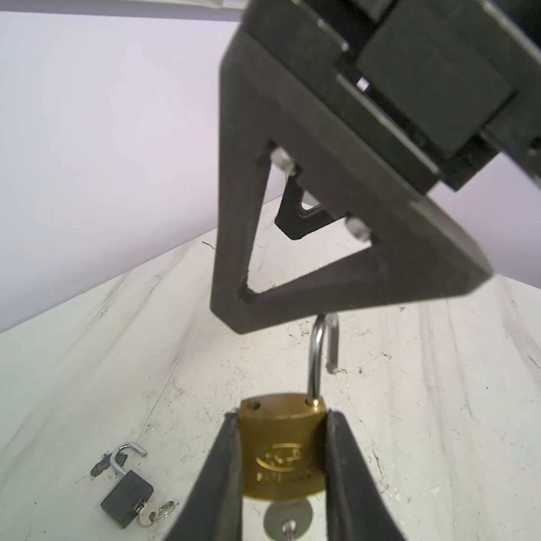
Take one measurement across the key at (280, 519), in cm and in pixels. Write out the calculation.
Actual size ≈ 1.5 cm
Edge pixels: (263, 519), (312, 519)
Apparent size = 312 − 263 = 49 px
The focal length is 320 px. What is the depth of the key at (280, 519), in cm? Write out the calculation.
Depth = focal length × actual size / apparent size = 320 × 1.5 / 49 = 9.8 cm
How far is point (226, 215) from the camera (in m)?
0.086
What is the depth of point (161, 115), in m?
0.548
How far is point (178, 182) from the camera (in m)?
0.614
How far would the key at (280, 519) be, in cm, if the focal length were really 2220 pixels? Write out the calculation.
Depth = focal length × actual size / apparent size = 2220 × 1.5 / 49 = 68.0 cm
